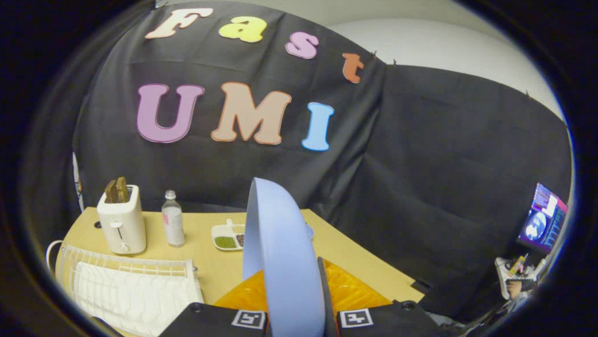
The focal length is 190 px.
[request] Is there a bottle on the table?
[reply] Yes, a clear bottle stands on the table.
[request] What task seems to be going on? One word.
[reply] Tidying
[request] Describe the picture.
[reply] A gripper holds a light blue, plate-like object over a wooden table with a toaster, a bottle, a divided dish and a white wire rack, in front of a black cloth with colorful letters.
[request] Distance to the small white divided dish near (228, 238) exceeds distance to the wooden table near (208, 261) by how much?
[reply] 0.131m, approximately.
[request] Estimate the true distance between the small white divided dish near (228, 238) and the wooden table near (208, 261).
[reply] About 0.137m apart.
